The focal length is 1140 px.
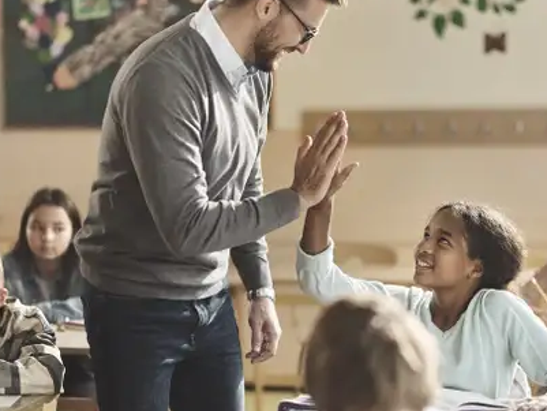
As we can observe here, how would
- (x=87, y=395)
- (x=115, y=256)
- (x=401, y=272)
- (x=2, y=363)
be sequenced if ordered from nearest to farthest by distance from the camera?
(x=115, y=256)
(x=2, y=363)
(x=87, y=395)
(x=401, y=272)

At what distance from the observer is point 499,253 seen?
2498 mm

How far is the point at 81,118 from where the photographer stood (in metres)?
5.60

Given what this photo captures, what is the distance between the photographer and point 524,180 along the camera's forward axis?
17.1 ft

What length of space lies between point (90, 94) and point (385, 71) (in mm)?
1433

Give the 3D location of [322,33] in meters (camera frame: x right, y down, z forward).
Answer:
(0.23, -0.80, 5.32)

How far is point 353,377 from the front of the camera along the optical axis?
1357 millimetres

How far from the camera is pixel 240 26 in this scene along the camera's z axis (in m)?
2.18

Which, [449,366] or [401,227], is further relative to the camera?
[401,227]

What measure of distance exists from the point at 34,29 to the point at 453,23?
203cm

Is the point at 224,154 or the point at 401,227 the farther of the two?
the point at 401,227

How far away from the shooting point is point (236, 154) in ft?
7.33

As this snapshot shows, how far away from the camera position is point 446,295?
2.49m

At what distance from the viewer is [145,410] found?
7.12 feet

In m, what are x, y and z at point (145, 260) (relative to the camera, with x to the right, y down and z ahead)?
(-0.24, 0.10, 2.15)

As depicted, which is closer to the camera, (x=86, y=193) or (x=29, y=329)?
(x=29, y=329)

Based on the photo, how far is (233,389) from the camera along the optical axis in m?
2.31

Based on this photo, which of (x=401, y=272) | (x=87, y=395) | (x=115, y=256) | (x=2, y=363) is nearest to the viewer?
(x=115, y=256)

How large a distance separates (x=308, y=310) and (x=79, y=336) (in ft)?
6.62

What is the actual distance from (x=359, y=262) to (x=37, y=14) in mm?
1977

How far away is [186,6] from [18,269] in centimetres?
179

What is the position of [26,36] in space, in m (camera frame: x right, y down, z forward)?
(-1.21, -0.83, 5.62)

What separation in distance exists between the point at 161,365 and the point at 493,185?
10.9ft
